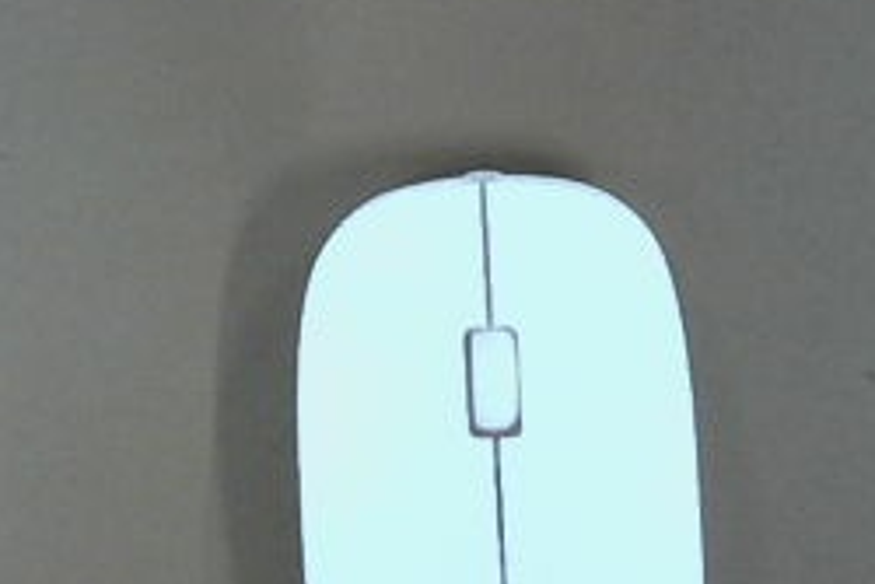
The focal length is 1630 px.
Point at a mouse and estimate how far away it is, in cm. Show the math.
Location: (495, 382)
Edge pixels: (301, 535), (699, 511)
Size in pixels = √((699 - 301)² + (535 - 511)²) = 399 px
Real size ≈ 5.7 cm
Depth = focal length · real size / size in pixels = 1630 · 5.7 / 399 = 23.3 cm
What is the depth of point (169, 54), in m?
0.246
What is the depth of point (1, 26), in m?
0.246
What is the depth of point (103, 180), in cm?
25.0
